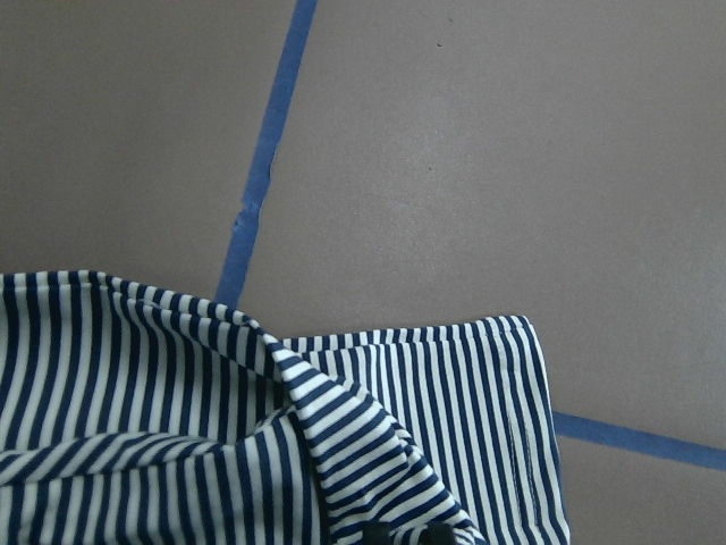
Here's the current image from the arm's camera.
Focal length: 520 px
In this photo, of the surface at (129, 426) and the surface at (294, 303), the more distant one is the surface at (294, 303).
The distance from the camera to the surface at (15, 390) is 17.6 centimetres.
The camera is separated from the surface at (148, 496) by 16.9 centimetres.
The surface at (604, 310) appears at a camera distance of 26.3 centimetres.
The camera is separated from the surface at (365, 189) by 24.6 centimetres.
The z-distance from the camera to the surface at (492, 158) is 27.4 centimetres.
